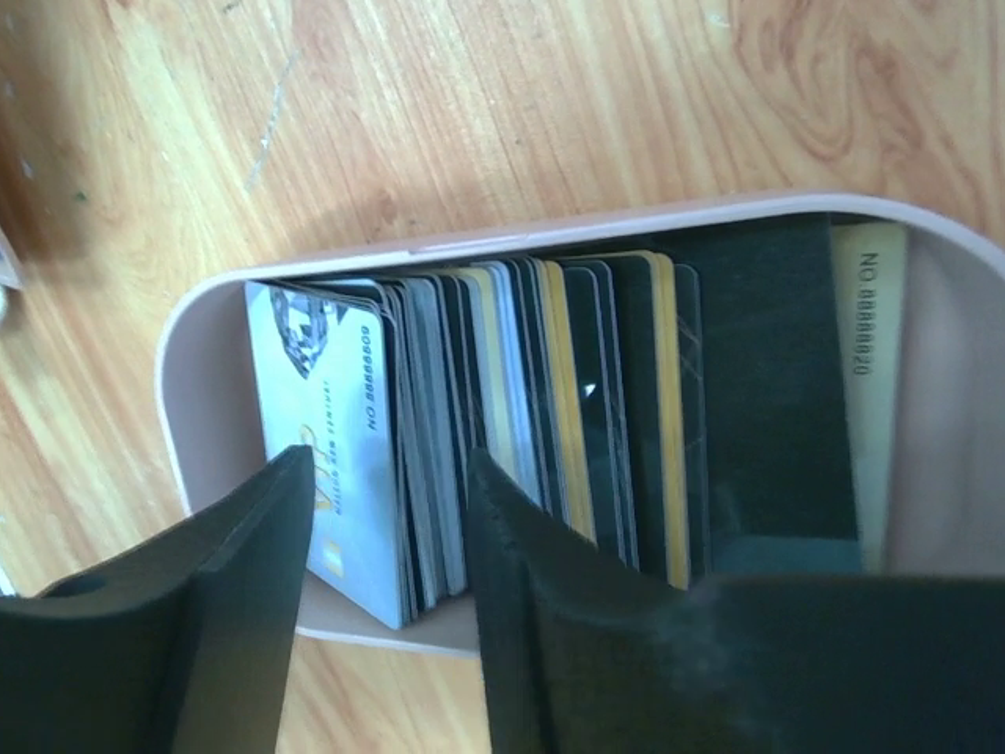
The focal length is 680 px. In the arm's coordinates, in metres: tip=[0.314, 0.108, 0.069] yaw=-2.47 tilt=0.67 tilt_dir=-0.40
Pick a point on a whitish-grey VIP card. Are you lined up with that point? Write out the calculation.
Whitish-grey VIP card: pixel (317, 341)
Spot straight below the gripper: (402, 445)
Error right in the picture ≈ -0.022 m
Error up in the picture ≈ 0.022 m
Picture right, in the arm's axes = (cos(yaw), sin(yaw)) = (cos(-2.47), sin(-2.47)) = (-0.783, -0.622)
Picture up, in the arm's axes = (-sin(yaw), cos(yaw)) = (0.622, -0.783)
Move = error right * picture right + error up * picture up = -0.022 * (-0.783, -0.622) + 0.022 * (0.622, -0.783) = (0.031, -0.004) m
Target = tip + move = (0.314, 0.108) + (0.031, -0.004) = (0.345, 0.104) m
Length of the move = sqrt(0.031^2 + (-0.004)^2) = 0.031 m
Lined up (within 0.02 m)? 0.031 >= 0.02, so no
